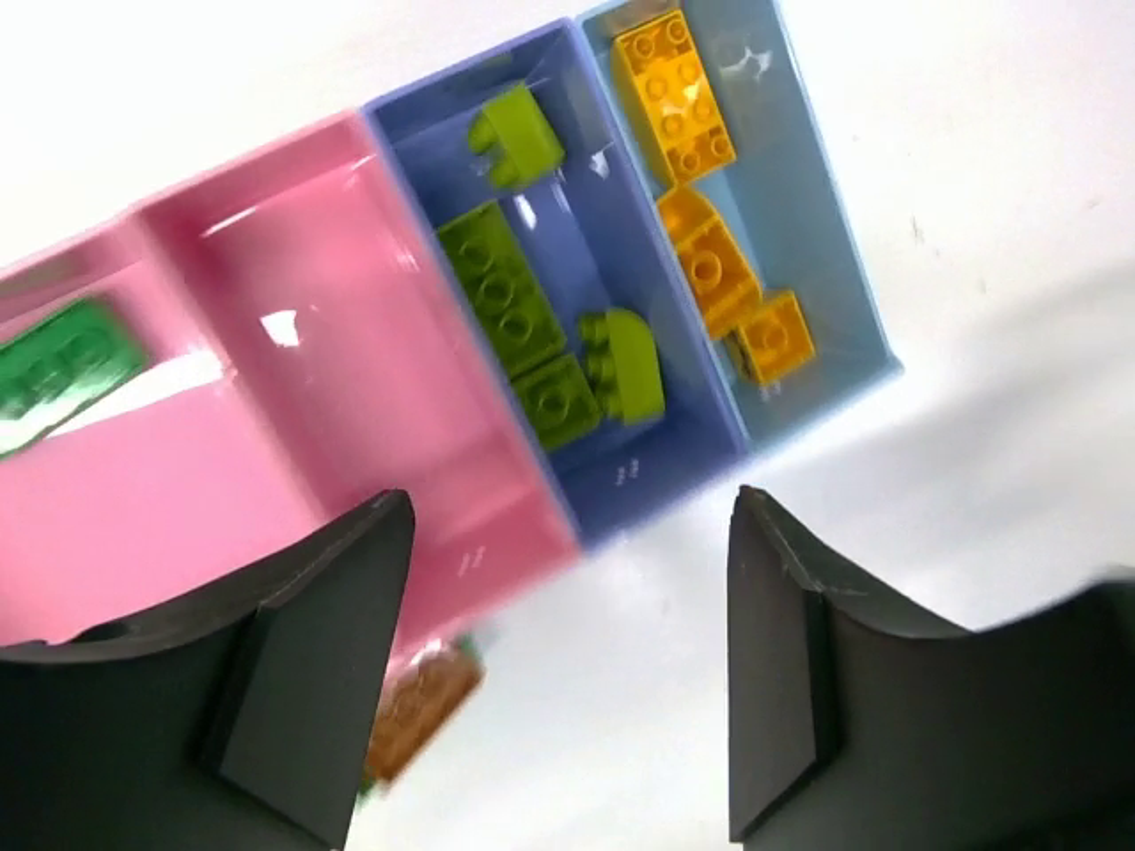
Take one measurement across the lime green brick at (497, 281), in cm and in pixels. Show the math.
Physical span ≈ 6.4 cm
Edges: (464, 216), (540, 363)
Span in pixels = √((540 - 464)² + (363 - 216)²) = 165 px
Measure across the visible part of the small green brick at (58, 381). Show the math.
Physical span ≈ 3.1 cm
Edges: (26, 332), (77, 411)
Span in pixels = √((77 - 26)² + (411 - 332)²) = 94 px
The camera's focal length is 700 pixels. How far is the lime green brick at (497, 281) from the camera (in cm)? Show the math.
Distance = focal length × physical span / span in pixels = 700 × 6.4 / 165 = 27.2 cm
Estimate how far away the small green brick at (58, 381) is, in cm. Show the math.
Distance = focal length × physical span / span in pixels = 700 × 3.1 / 94 = 23.1 cm
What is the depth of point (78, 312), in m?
0.246
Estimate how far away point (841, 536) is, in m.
0.376
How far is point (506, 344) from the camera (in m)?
0.280
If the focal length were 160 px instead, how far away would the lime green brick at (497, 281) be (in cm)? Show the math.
Distance = focal length × physical span / span in pixels = 160 × 6.4 / 165 = 6.2 cm
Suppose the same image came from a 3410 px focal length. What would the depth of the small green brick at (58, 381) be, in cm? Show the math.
Distance = focal length × physical span / span in pixels = 3410 × 3.1 / 94 = 112.5 cm
